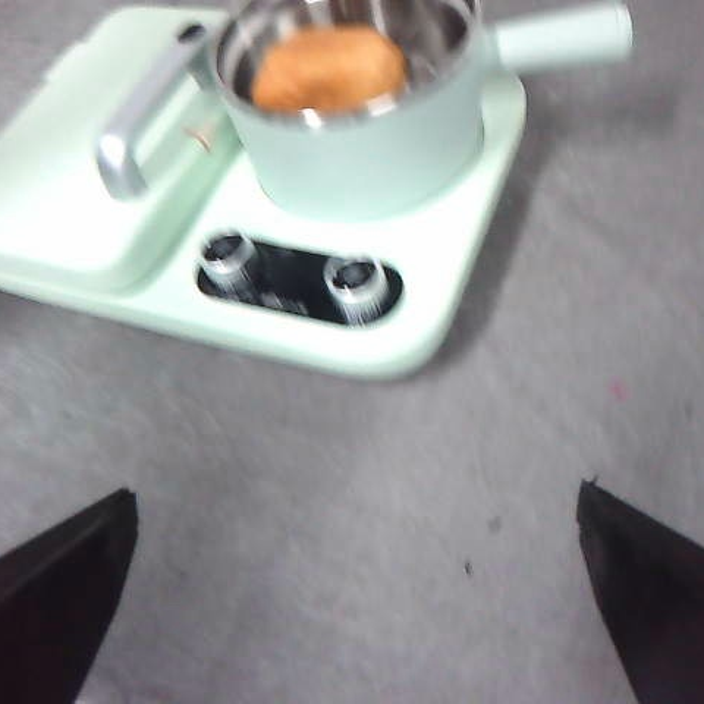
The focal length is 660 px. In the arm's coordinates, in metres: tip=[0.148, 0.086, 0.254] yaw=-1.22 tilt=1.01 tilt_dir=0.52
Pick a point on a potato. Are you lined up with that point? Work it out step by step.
Potato: pixel (327, 69)
Going straight down, the gripper lands at: (482, 699)
Error right in the image ≈ -0.040 m
Error up in the image ≈ 0.289 m
Image right, in the arm's axes = (cos(yaw), sin(yaw)) = (cos(-1.22), sin(-1.22)) = (0.344, -0.939)
Image up, in the arm's axes = (-sin(yaw), cos(yaw)) = (0.939, 0.344)
Move = error right · image right + error up · image up = -0.040 · (0.344, -0.939) + 0.289 · (0.939, 0.344) = (0.258, 0.137) m
New position = tip + move = (0.148, 0.086) + (0.258, 0.137) = (0.406, 0.223) m
Distance to move = √(0.258² + 0.137²) = 0.292 m
Lined up (within 0.02 m)? 0.292 ≥ 0.02, so no
